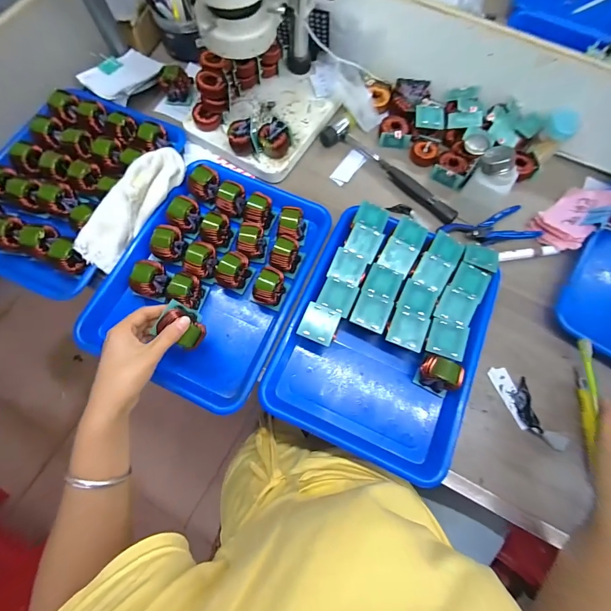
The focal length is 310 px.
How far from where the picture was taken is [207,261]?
0.441 meters

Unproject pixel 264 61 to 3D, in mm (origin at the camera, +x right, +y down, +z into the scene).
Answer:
(-69, -411, 517)

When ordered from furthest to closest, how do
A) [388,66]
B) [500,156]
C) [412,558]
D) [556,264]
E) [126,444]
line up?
[388,66]
[556,264]
[500,156]
[126,444]
[412,558]

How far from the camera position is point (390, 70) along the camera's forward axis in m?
0.558

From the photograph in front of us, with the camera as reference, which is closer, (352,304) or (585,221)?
(352,304)

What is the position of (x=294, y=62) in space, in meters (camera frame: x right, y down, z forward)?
(-0.019, -0.445, 0.561)

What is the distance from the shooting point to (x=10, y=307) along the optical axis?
1238 millimetres

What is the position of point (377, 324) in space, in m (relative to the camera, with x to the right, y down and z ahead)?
(0.094, 0.024, 0.397)

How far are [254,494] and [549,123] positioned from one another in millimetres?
717

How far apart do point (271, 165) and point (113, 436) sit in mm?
427

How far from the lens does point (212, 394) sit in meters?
0.400

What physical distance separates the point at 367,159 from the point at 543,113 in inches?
11.55

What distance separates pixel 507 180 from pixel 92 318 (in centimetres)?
60.0

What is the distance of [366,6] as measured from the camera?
507 mm

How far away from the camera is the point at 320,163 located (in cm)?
53.5

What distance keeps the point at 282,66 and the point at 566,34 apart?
58.5 cm

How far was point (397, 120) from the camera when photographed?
54.3cm

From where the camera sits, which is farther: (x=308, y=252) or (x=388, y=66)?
(x=388, y=66)

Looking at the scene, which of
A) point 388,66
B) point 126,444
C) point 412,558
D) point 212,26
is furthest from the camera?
point 388,66

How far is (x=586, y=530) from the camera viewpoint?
33.8 cm

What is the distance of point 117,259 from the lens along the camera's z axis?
436 millimetres

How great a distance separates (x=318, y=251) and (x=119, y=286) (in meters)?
0.289
